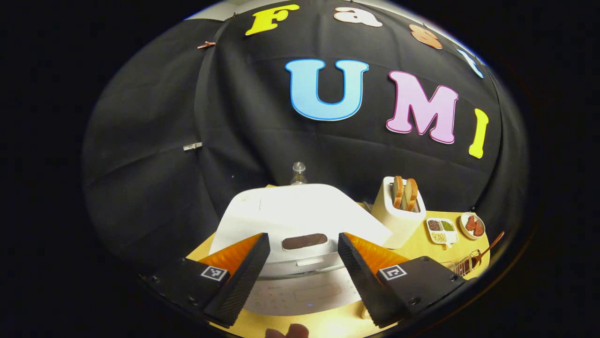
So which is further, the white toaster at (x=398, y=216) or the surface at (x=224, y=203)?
surface at (x=224, y=203)
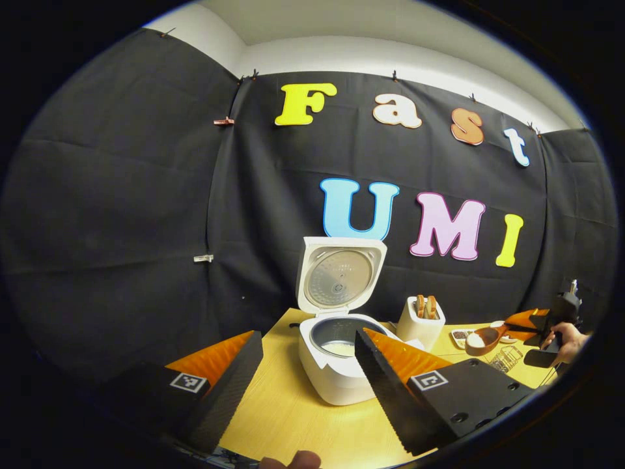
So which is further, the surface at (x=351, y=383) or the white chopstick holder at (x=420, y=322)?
white chopstick holder at (x=420, y=322)
